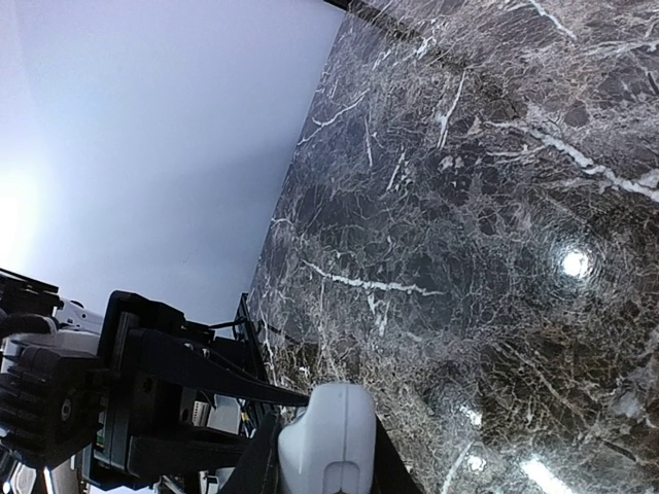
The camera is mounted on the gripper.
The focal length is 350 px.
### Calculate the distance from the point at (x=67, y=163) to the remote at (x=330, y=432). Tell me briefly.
Straight line: 78.0 centimetres.

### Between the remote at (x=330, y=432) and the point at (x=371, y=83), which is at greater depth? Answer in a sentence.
It's the point at (x=371, y=83).

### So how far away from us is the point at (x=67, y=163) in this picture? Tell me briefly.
59.3 centimetres.

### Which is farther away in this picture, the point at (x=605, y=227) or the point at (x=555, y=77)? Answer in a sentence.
The farther one is the point at (x=555, y=77).

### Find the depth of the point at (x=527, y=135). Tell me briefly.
Approximately 17.9 centimetres.

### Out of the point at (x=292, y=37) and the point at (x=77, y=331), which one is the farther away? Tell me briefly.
The point at (x=292, y=37).

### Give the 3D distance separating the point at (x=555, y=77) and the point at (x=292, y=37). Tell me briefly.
Best guess: 65.6 centimetres.

